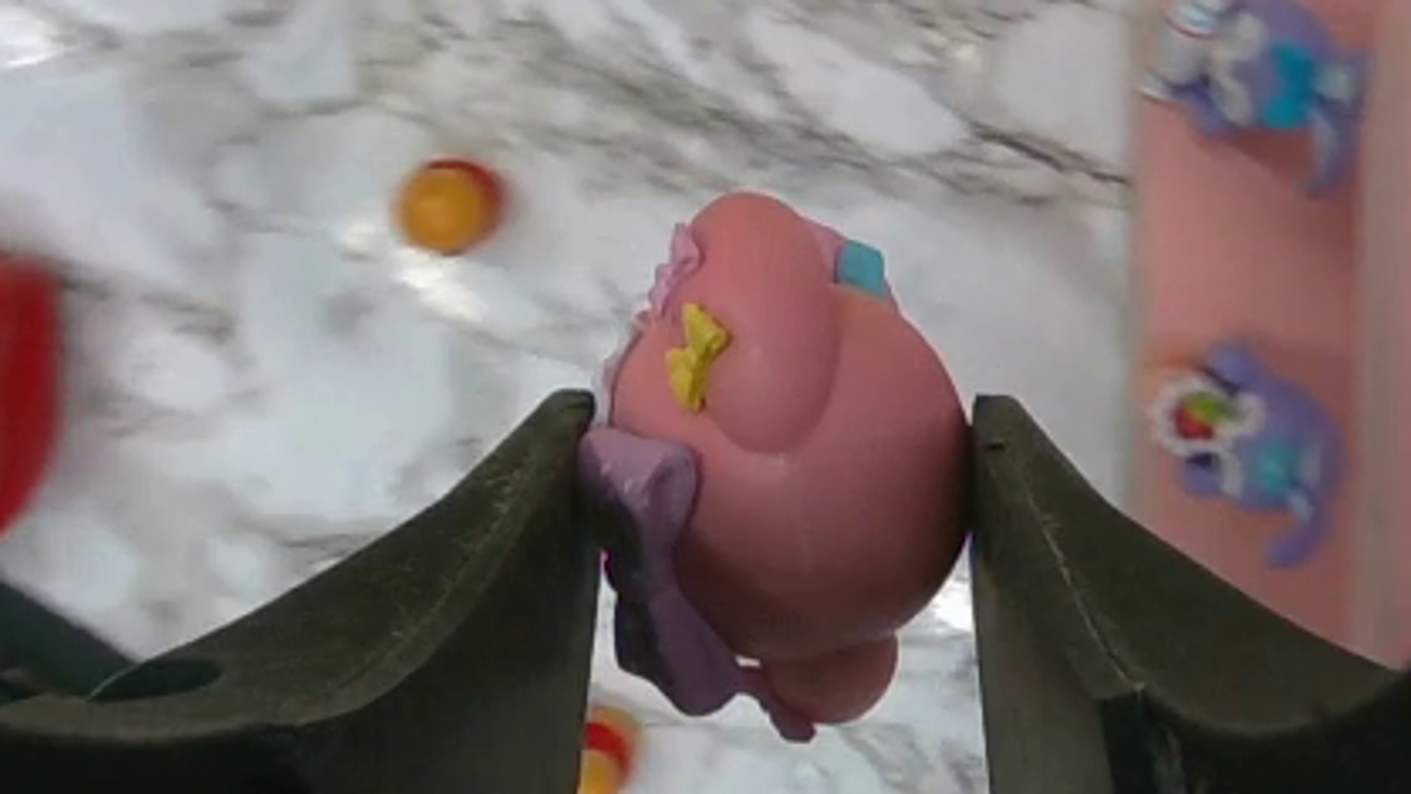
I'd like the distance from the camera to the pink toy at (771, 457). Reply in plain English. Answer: 124 millimetres.
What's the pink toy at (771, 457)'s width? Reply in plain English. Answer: The pink toy at (771, 457): about 39 millimetres.
